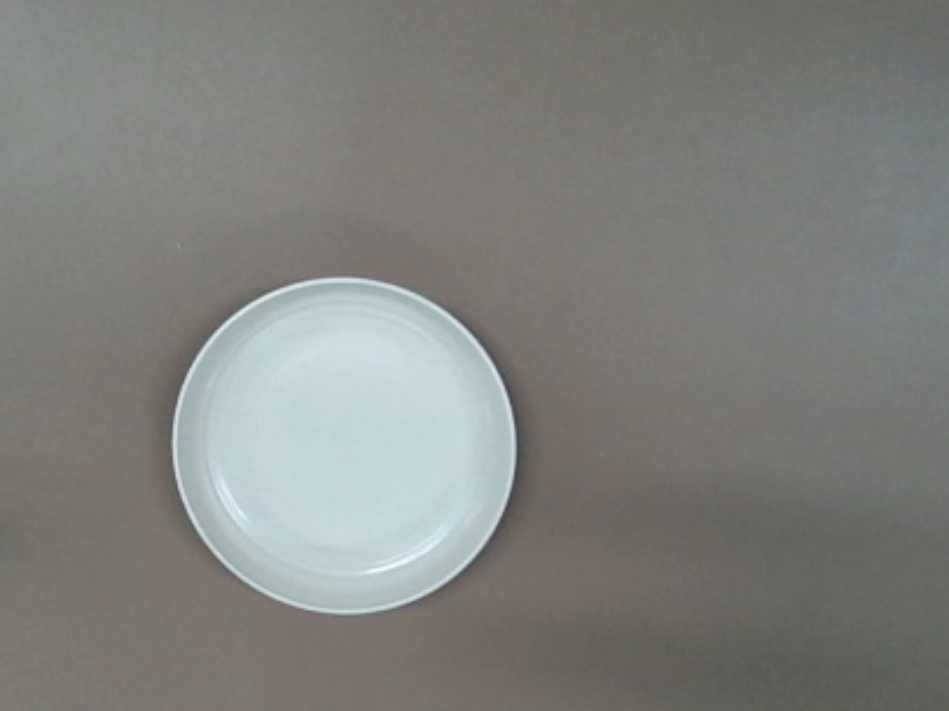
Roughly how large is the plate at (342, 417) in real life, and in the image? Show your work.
Real size ≈ 19.9 cm
Opposite edges: (174, 446), (515, 446)
Size in the image = 515 - 174 = 341 px
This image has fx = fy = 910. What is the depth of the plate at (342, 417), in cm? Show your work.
Depth = focal length × real size / size in the image = 910 × 19.9 / 341 = 53.1 cm
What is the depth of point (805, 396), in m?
0.521
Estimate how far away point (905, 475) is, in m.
0.528
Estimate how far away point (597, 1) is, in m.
0.476
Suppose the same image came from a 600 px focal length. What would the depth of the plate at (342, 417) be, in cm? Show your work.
Depth = focal length × real size / size in the image = 600 × 19.9 / 341 = 35.0 cm
